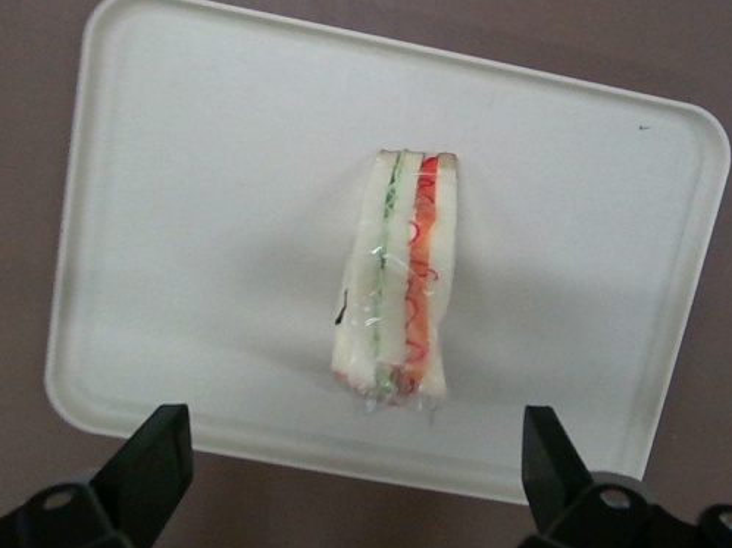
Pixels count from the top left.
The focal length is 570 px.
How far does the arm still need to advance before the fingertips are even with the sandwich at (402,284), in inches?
5.4 inches along the approach axis.
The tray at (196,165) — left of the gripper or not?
Yes.
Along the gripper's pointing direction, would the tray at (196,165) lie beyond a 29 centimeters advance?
No.
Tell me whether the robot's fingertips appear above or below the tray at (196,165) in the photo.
The robot's fingertips appear below the tray at (196,165) in the photo.
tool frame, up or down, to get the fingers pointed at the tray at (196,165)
Move up.
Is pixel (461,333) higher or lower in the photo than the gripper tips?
Pixel (461,333) is higher in the photo.
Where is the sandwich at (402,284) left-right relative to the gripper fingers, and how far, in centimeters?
My estimate is 1.2 centimeters to the right.
